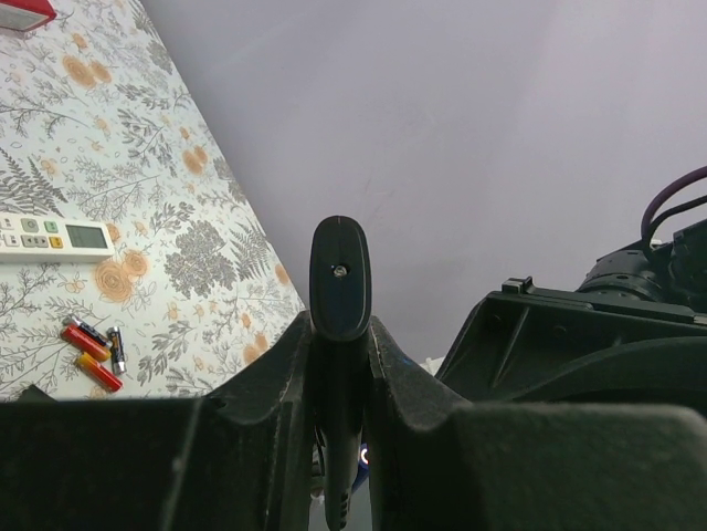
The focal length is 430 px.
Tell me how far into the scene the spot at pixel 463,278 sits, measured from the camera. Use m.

I'd estimate 0.784 metres.

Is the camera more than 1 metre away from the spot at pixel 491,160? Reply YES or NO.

NO.

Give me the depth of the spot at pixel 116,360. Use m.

0.381 metres, roughly.

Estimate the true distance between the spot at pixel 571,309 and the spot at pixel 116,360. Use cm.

~36.3 centimetres

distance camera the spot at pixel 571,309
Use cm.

Approximately 19.1 centimetres.

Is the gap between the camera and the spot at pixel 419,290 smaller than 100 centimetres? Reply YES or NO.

YES.

